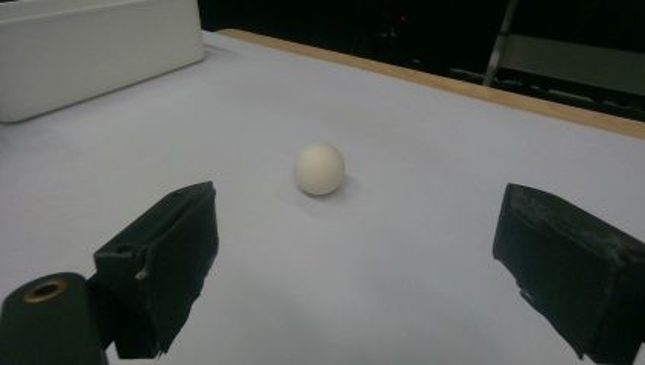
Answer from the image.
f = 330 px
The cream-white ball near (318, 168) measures 3.8 centimetres across.
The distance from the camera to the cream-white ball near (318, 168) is 24.3 centimetres.
